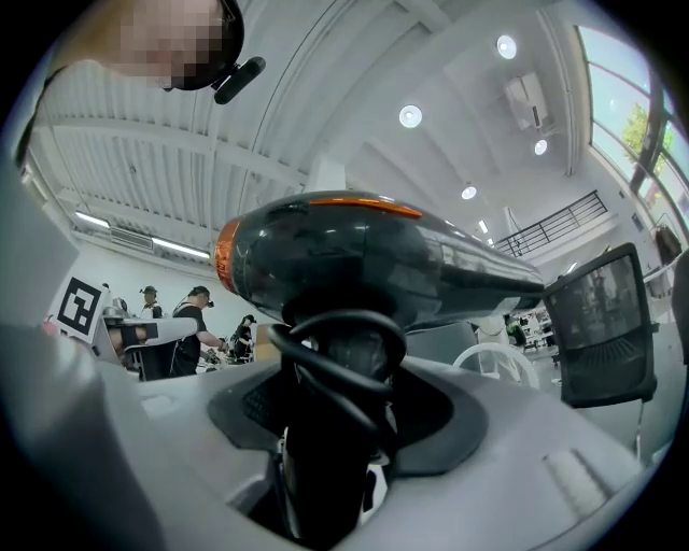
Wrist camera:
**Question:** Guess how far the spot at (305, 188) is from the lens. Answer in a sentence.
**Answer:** The camera is separated from the spot at (305, 188) by 157 cm.

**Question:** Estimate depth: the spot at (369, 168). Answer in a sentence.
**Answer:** The spot at (369, 168) sits 449 cm from the camera.

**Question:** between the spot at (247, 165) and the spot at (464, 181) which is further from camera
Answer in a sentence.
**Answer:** Between the spot at (464, 181) and the spot at (247, 165), the one that lies farther from the camera is the spot at (464, 181).

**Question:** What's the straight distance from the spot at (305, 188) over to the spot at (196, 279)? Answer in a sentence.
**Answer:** The distance separating the spot at (305, 188) and the spot at (196, 279) is roughly 348 cm.

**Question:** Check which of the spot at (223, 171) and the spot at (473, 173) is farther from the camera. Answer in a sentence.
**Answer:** Between the spot at (223, 171) and the spot at (473, 173), the object deeper in the scene is the spot at (473, 173).

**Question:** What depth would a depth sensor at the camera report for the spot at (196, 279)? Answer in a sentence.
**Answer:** The spot at (196, 279) appears at a camera distance of 299 cm.

